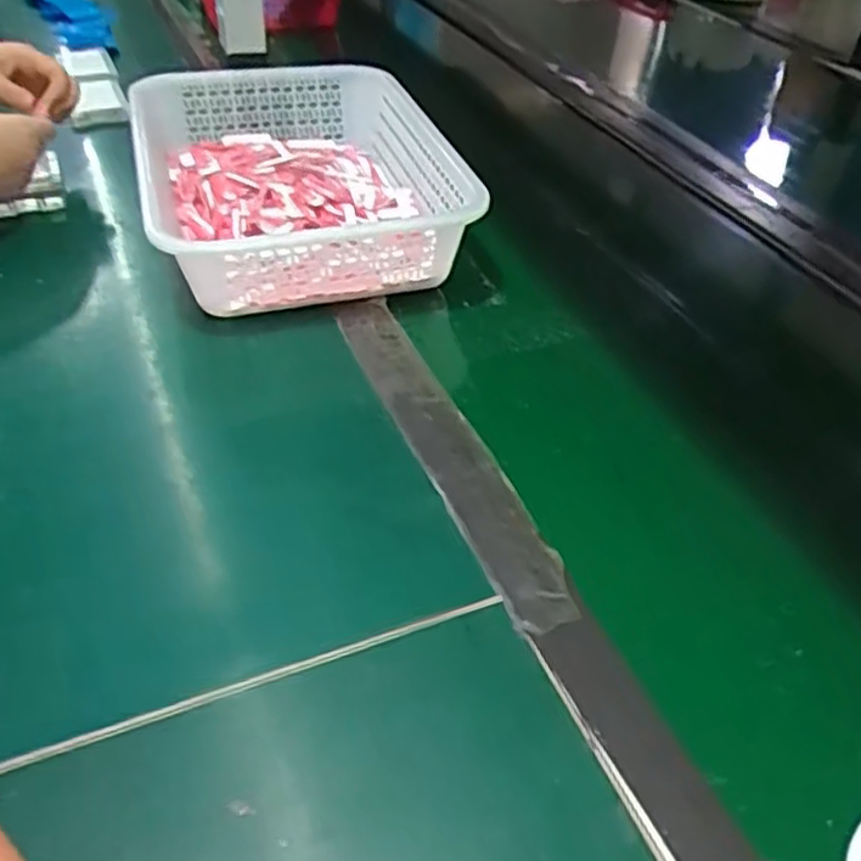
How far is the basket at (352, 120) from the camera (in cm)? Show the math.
Edge pixels: (138, 195), (490, 195)
Actual size ≈ 32.2 cm
Apparent size = 490 - 138 = 352 px
Focal length ≈ 810 px
Depth = focal length · actual size / apparent size = 810 · 32.2 / 352 = 74.1 cm
